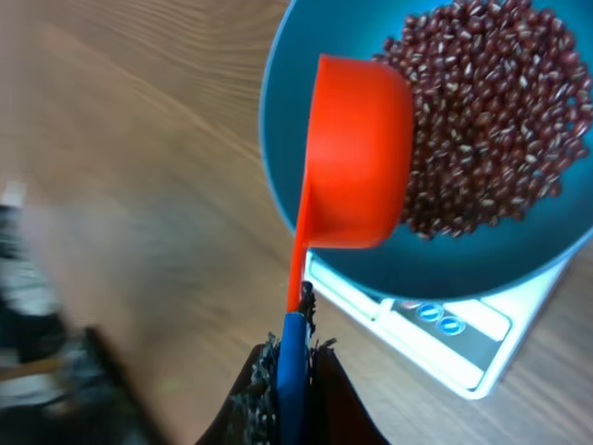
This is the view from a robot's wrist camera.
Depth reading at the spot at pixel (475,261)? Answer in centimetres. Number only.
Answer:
18.6
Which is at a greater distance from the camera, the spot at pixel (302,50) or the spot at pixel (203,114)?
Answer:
spot at pixel (203,114)
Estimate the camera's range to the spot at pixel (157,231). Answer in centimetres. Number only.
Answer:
48.2
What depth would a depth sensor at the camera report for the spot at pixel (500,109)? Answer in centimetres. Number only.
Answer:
18.3
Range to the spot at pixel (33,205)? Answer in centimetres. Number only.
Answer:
76.1
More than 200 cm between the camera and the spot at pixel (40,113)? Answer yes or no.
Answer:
no
